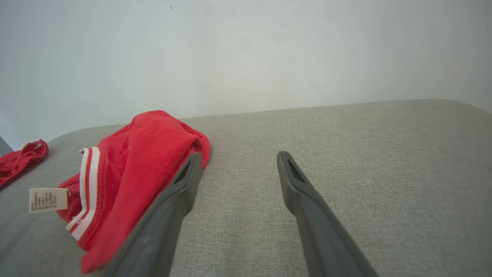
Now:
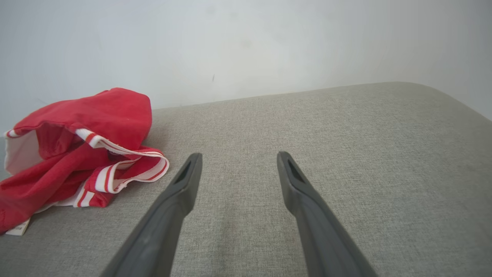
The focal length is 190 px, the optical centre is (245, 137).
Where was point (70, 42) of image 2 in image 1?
[134, 56]
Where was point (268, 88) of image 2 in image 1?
[304, 102]
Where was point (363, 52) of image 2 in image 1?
[398, 71]
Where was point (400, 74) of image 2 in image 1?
[435, 93]
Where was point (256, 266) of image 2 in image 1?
hidden
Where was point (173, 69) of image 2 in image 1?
[219, 82]
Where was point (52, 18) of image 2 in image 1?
[122, 35]
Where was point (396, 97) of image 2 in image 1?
[434, 112]
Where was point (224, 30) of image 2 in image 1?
[268, 49]
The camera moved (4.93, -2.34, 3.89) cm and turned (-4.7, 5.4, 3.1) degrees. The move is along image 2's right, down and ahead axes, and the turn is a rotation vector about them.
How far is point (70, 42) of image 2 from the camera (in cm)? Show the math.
Match in image 1: (134, 56)
Lens distortion: too large to triangulate
Estimated depth ~ 44.8 cm
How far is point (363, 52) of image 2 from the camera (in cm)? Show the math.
Match in image 1: (398, 71)
Lens distortion: too large to triangulate
Estimated depth ~ 44.3 cm
